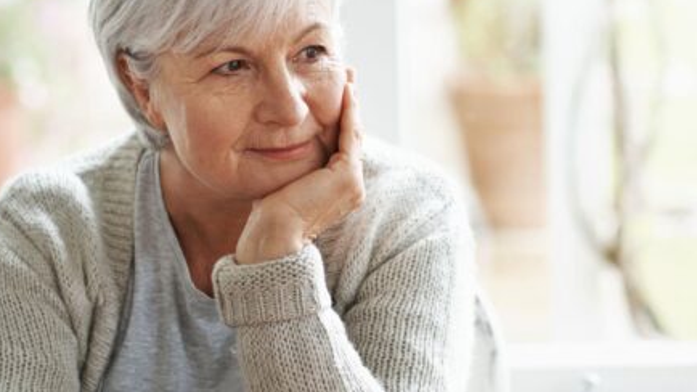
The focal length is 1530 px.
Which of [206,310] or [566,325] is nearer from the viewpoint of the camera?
[206,310]

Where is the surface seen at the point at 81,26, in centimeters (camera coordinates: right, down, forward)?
(-40, -26, 231)

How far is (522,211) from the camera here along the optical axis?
2788mm

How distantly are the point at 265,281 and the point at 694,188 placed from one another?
1.18 metres

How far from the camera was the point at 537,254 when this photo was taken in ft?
8.84

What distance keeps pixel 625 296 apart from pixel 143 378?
3.33 feet

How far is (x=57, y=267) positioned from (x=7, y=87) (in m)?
0.75

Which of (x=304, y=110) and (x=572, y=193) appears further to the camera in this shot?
(x=572, y=193)

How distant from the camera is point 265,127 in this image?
5.26 ft

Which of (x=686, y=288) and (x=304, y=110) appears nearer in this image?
(x=304, y=110)

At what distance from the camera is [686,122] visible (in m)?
2.47

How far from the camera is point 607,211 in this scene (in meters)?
2.44

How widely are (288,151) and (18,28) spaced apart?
0.85 meters

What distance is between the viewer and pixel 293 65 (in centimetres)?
160

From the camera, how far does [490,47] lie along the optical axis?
283 cm

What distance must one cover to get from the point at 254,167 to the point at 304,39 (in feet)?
0.48

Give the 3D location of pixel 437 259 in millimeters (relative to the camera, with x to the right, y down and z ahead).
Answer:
(96, 68, 1649)

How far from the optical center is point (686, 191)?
8.20ft

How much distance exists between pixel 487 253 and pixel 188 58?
1.27m

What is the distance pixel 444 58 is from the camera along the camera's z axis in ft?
9.48

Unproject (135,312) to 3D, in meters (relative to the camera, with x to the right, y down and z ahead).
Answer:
(-0.24, 0.13, 1.71)
